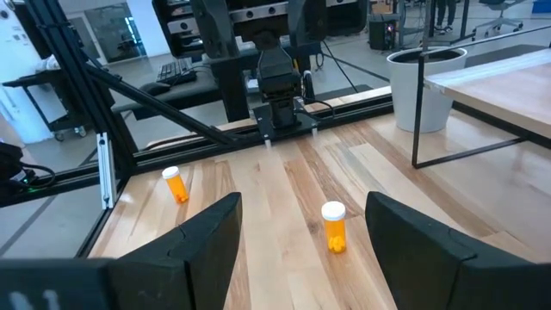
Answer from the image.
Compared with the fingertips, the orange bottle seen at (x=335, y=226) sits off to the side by 5.3 centimeters to the right.
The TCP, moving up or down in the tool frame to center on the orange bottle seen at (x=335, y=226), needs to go 12.8 centimeters down.
